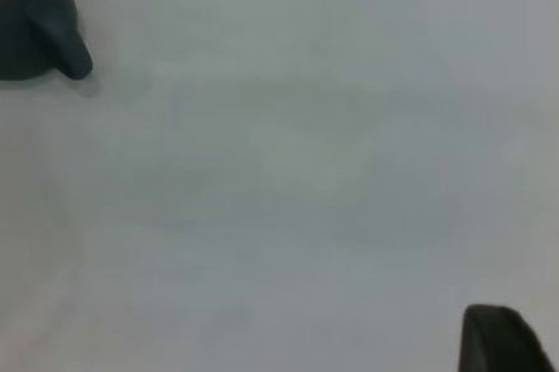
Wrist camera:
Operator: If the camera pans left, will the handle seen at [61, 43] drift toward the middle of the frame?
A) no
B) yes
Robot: B
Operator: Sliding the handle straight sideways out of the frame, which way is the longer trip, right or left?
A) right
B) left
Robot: A
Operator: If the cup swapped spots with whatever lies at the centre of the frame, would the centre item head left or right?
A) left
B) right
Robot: A
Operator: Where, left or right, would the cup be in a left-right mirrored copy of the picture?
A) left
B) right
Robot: B
